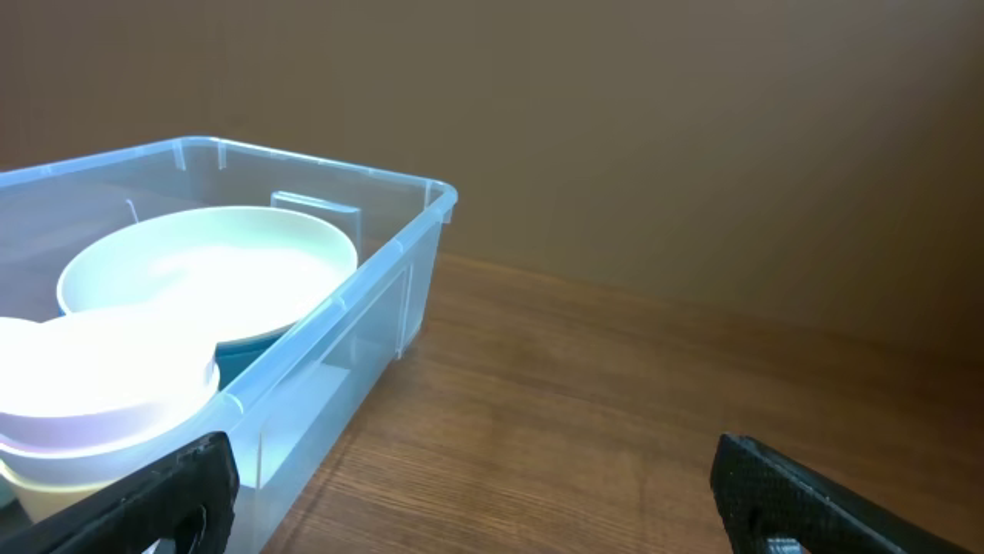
The container near (x=285, y=407) - right of the hand or not?
Answer:
no
The white bowl near (x=103, y=374), left or right of the fingertips, and how much? Roughly is fine.
Answer:
Measured sideways from the fingers, the position of the white bowl near (x=103, y=374) is 135 millimetres left.
Is the container near (x=285, y=407) still farther away than 180 millimetres along the line the tool tip is pointing?
Answer:
no
distance camera the white bowl near (x=103, y=374)
Roughly is fine.
Answer:
The distance from the camera to the white bowl near (x=103, y=374) is 173 millimetres.
